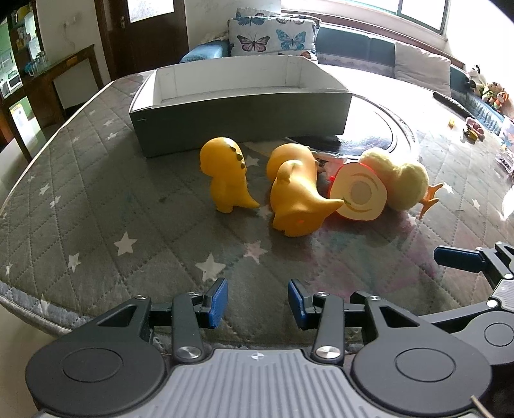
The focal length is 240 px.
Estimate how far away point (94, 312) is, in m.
0.16
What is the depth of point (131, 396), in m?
0.04
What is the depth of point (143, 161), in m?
0.28
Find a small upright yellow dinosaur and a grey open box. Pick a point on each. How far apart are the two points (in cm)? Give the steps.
Small upright yellow dinosaur: at (226, 178), depth: about 19.4 cm
Grey open box: at (238, 122), depth: about 26.4 cm
Offset across the image: about 8.3 cm
Depth offset = 26.4 - 19.4 = 7.0 cm
Distance = sqrt(offset across the image^2 + depth offset^2) = sqrt(8.3^2 + 7.0^2) = 10.9 cm
